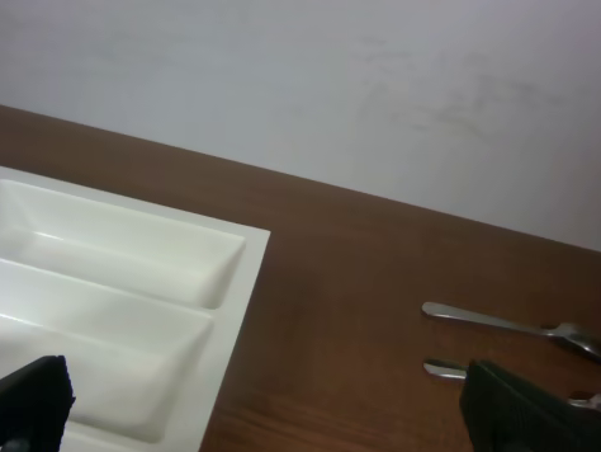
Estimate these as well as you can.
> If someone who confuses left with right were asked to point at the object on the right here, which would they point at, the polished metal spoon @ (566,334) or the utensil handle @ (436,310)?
the utensil handle
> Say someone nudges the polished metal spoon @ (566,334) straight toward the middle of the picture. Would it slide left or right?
left
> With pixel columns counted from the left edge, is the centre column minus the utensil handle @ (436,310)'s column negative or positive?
negative
